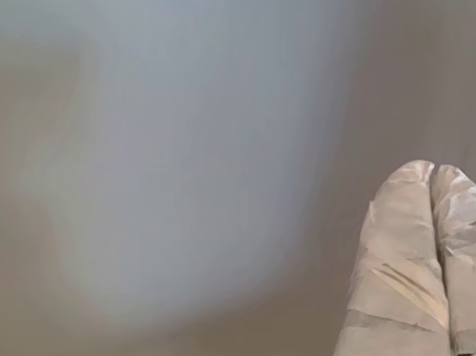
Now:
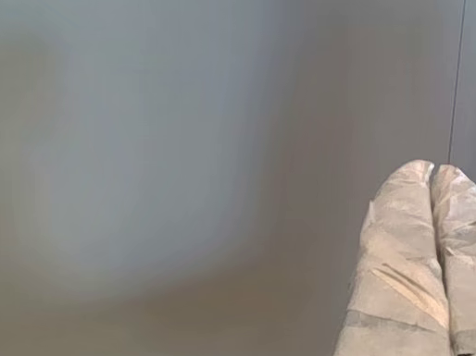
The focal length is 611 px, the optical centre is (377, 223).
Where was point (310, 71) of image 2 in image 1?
[304, 135]
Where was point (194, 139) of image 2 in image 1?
[170, 216]
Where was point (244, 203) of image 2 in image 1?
[230, 279]
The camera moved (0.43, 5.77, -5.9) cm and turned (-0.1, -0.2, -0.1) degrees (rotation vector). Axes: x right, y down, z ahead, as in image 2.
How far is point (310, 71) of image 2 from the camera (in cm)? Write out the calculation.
In image 1: (304, 135)
Lens distortion: small
Corrected for the turn = (304, 135) rotated by (0.1, 0.2, 0.1) degrees = (306, 134)
Disparity in y = 134 - 71 = 63 px
Pixels from centre = 134 - 223 = -89 px
Depth = (focal length * move down - pixels from centre * move ahead) / disparity = (611 * 5.77 - (-89) * (-5.9)) / 63 = (3525.47 - 525.1) / 63 = 3000.37 / 63 = 47.6 cm
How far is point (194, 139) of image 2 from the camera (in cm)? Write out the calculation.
In image 1: (170, 216)
Lens distortion: small
Corrected for the turn = (170, 216) rotated by (0.1, 0.2, 0.1) degrees = (172, 215)
Disparity in y = 215 - 139 = 76 px
Pixels from centre = 215 - 223 = -8 px
Depth = (focal length * move down - pixels from centre * move ahead) / disparity = (611 * 5.77 - (-8) * (-5.9)) / 76 = (3525.47 - 47.2) / 76 = 3478.27 / 76 = 45.8 cm
